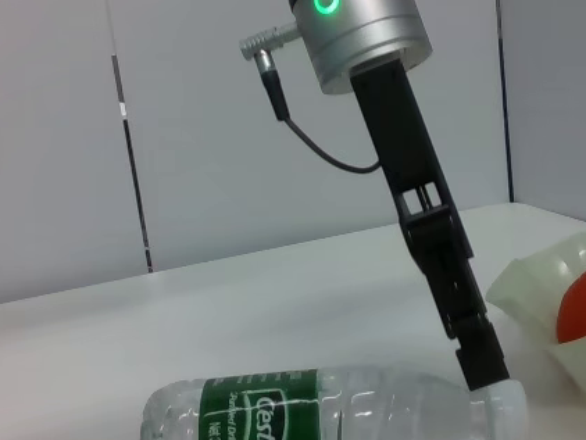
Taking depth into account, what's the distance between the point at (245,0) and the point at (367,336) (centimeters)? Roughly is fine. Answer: The Euclidean distance from the point at (245,0) to the point at (367,336) measures 39 centimeters.
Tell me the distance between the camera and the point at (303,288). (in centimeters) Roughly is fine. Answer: The distance between the lens and the point at (303,288) is 74 centimeters.
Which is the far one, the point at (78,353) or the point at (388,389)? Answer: Seen from the camera, of the point at (78,353) and the point at (388,389) the further one is the point at (78,353).
